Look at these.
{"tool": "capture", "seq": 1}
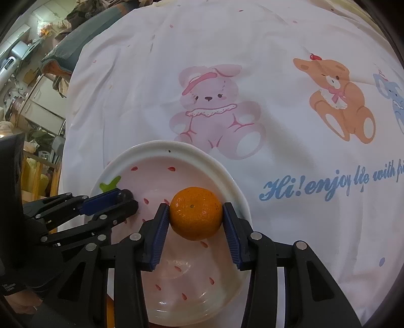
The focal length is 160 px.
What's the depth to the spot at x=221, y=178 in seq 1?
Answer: 131 millimetres, roughly.
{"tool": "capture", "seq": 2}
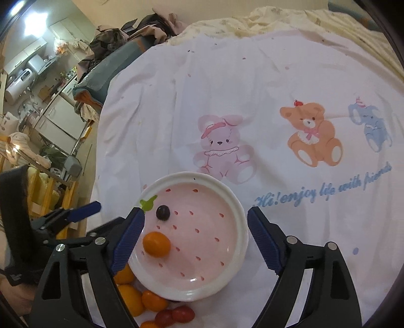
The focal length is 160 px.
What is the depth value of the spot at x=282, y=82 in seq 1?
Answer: It's about 139 millimetres away.
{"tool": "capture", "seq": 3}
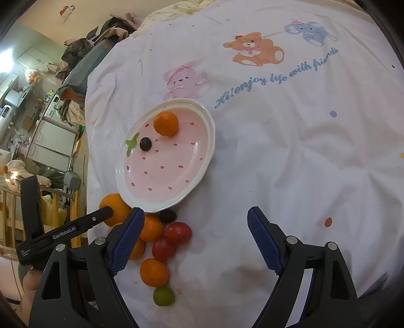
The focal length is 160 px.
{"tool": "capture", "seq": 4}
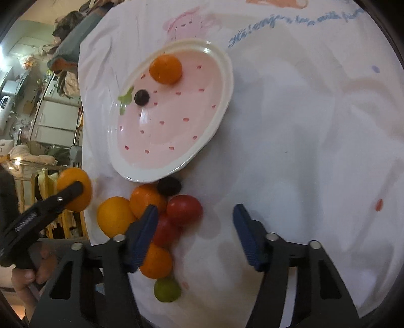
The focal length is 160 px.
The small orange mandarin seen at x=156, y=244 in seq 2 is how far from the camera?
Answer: Roughly 203 millimetres from the viewpoint.
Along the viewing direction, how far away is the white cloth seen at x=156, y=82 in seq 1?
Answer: I'd say 204 millimetres.
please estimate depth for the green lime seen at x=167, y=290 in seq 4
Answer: I'd say 127 millimetres.
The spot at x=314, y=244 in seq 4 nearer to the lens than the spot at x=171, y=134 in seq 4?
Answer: yep
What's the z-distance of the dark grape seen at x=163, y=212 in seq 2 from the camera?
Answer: It's 243 millimetres away.
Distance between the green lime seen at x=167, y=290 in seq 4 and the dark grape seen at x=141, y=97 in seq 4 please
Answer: They're about 252 millimetres apart.
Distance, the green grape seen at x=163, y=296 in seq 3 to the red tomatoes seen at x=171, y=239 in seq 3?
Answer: My estimate is 85 millimetres.
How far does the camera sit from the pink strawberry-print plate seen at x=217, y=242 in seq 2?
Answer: It's about 203 millimetres away.
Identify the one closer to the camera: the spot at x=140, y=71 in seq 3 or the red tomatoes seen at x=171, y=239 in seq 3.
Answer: The red tomatoes seen at x=171, y=239 in seq 3.
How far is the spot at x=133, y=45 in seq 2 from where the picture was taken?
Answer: Depth: 517 millimetres.
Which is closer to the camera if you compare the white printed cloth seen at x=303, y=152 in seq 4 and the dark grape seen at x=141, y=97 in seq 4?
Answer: The white printed cloth is in front.
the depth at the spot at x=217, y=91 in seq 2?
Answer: I'd say 331 millimetres.
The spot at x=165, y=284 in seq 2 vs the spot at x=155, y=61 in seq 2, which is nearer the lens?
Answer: The spot at x=165, y=284 in seq 2 is in front.
